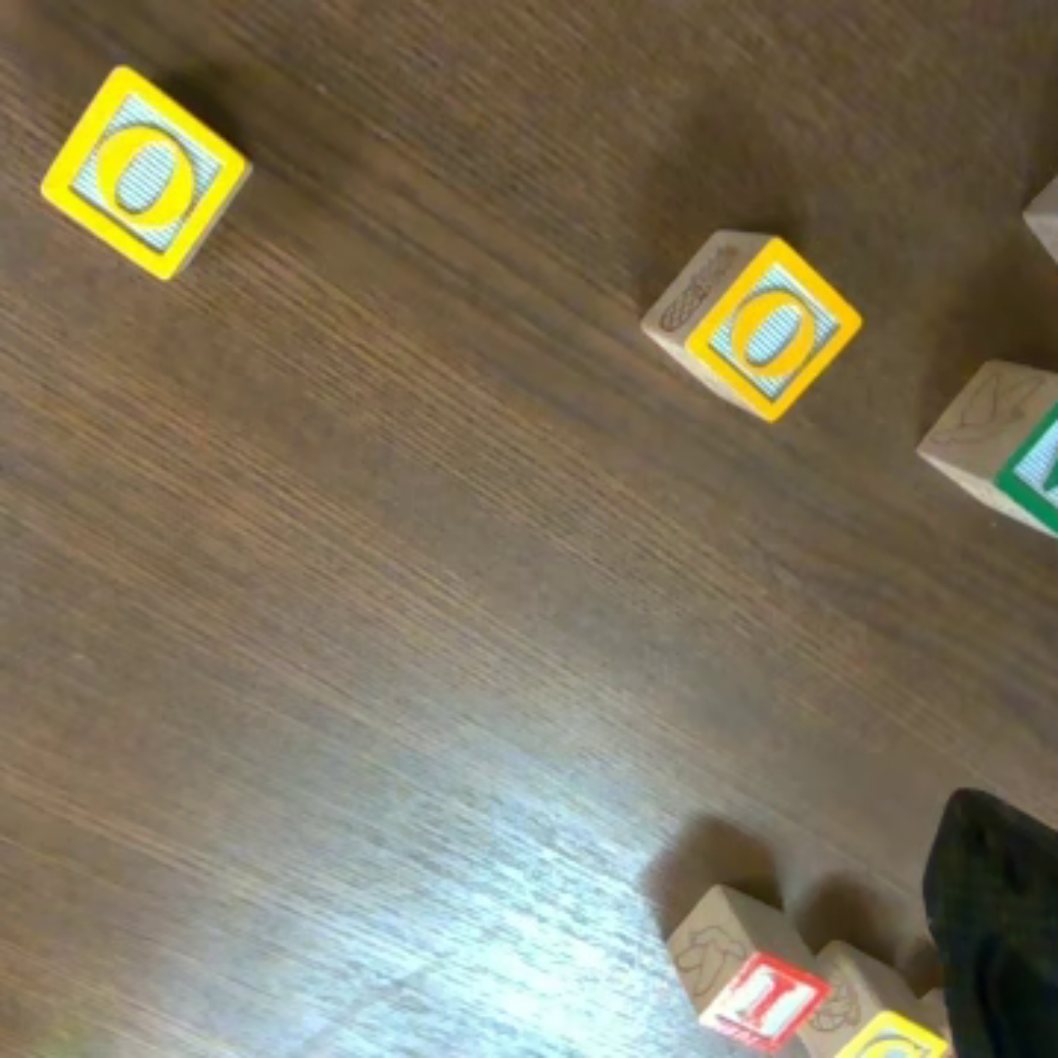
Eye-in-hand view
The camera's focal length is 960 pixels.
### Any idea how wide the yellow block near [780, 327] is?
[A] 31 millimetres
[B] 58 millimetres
[A] 31 millimetres

